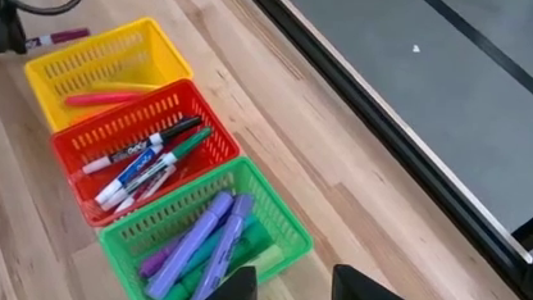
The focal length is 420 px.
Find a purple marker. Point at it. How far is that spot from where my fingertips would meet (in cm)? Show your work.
Where the fingertips would meet: pixel (298, 280), depth ≈ 10.9 cm
Purple marker: pixel (162, 282), depth ≈ 35.4 cm
Ahead = object depth − fingertip depth = 35.4 − 10.9 = 24.5 cm
Right of the fingertips ≈ -9.3 cm
Down from the fingertips ≈ 4.4 cm
Distance = √(ahead² + right² + down²) = √(24.5² + (-9.3)² + 4.4²) = 26.6 cm
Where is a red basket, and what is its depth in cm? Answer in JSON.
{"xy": [118, 127], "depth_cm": 42.8}
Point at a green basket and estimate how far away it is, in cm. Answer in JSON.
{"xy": [146, 228], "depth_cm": 37.9}
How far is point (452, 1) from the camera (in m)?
1.954
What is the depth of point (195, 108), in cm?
43.6
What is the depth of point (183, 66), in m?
0.443
